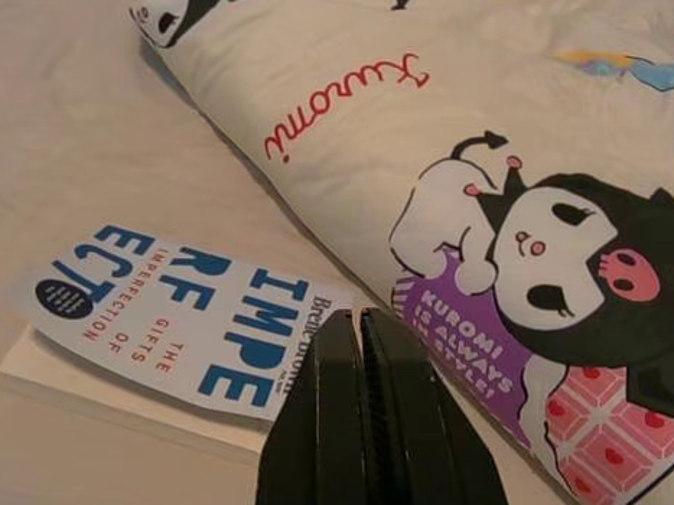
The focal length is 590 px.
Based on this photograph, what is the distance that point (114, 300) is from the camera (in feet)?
1.264

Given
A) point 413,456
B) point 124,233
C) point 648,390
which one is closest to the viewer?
point 413,456

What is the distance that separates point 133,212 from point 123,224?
1.5cm

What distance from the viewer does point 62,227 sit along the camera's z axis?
1.451 feet

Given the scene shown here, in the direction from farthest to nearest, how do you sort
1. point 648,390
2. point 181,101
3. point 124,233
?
point 181,101
point 124,233
point 648,390

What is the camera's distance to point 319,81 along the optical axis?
459mm

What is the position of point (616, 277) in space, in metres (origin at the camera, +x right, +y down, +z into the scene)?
(0.165, 0.015, 0.353)

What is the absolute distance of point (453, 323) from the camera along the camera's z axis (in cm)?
37.4

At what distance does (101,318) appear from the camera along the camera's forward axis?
37.0cm

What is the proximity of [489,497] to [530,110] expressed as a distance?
1.408ft

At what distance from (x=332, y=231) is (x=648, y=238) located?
0.684 ft

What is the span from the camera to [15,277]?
40.5 cm

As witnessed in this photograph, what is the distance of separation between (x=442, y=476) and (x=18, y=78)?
609 mm

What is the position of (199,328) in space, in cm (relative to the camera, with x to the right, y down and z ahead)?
(-9.0, 5.0, 37.8)

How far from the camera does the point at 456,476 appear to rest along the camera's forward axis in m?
0.071

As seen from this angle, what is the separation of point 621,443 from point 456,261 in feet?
0.442

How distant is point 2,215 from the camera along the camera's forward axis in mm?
440

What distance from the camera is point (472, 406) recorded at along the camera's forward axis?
1.286ft

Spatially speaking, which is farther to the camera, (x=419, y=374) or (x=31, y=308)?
(x=31, y=308)

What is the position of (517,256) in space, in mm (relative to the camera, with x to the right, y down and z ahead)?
(110, 2, 365)

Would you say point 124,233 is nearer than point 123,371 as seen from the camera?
No

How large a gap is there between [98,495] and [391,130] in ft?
0.998

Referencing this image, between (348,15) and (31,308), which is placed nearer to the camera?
(31,308)
